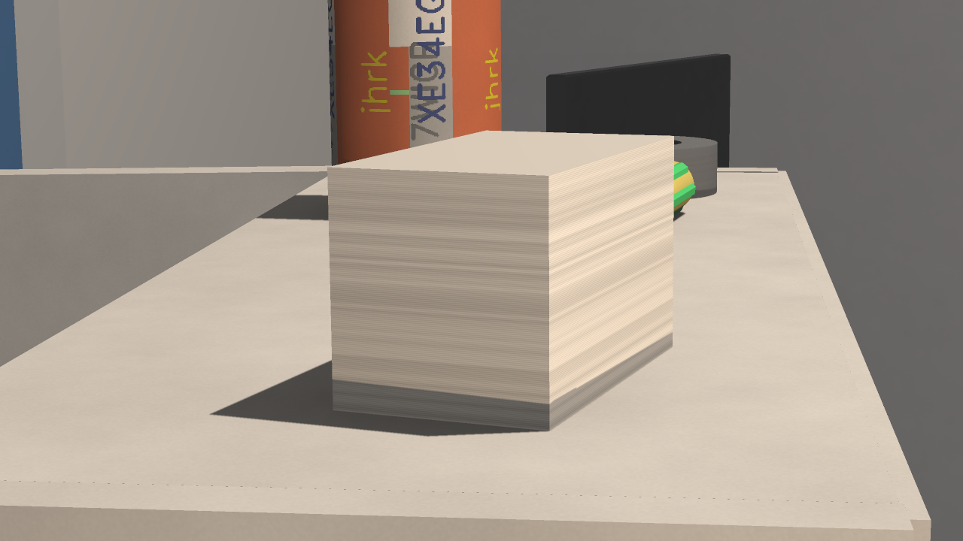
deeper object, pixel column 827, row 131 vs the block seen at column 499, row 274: pixel column 827, row 131
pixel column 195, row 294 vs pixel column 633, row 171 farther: pixel column 195, row 294
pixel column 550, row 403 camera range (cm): 34
